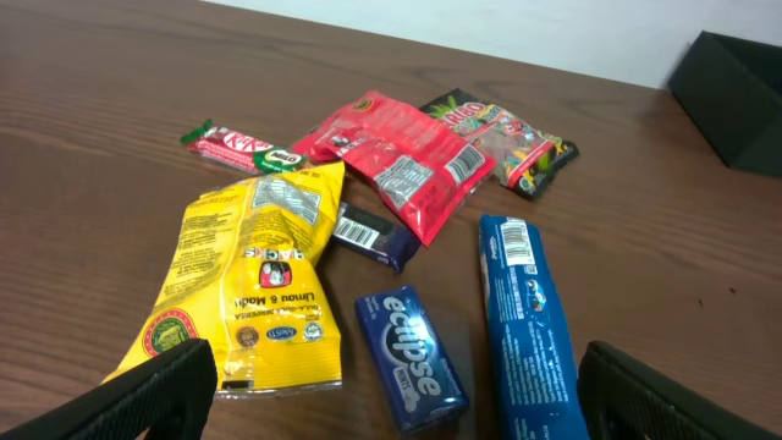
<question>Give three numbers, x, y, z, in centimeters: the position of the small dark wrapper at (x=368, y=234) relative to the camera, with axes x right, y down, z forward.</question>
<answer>-1.8, 0.9, 28.0</answer>
